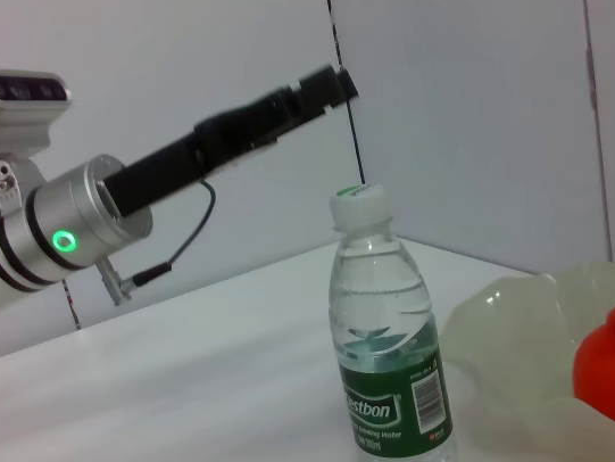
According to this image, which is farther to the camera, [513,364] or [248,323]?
[248,323]

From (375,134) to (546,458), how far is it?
0.544 m

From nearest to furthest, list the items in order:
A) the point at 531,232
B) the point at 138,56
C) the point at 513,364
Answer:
the point at 513,364 → the point at 531,232 → the point at 138,56

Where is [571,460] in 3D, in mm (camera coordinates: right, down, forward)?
(154, 134, 406)

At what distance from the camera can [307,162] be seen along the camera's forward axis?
91.6 centimetres

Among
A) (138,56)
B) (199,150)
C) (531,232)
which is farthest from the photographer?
(138,56)

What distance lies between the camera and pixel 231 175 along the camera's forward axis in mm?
876

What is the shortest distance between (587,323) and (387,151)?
1.350 feet

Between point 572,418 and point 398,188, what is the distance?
0.523 m

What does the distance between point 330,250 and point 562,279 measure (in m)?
0.415

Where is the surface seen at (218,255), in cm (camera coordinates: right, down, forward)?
(-11.5, 3.2, 88.9)

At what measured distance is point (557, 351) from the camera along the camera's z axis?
50.6 cm

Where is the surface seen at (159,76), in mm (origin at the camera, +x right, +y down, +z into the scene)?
(-175, -182, 817)

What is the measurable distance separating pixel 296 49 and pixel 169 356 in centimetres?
42.6

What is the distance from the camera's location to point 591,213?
60.3 centimetres

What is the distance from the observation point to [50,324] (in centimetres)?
81.2

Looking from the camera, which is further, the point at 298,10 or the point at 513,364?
the point at 298,10

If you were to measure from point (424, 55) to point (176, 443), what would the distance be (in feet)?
1.549

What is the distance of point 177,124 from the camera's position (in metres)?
0.837

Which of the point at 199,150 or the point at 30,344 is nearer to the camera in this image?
the point at 199,150

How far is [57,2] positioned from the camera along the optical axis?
758mm

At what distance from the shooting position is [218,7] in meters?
0.830

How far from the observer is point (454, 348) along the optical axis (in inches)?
18.03
